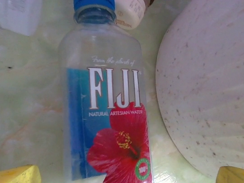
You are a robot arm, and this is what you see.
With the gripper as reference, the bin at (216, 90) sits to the right.
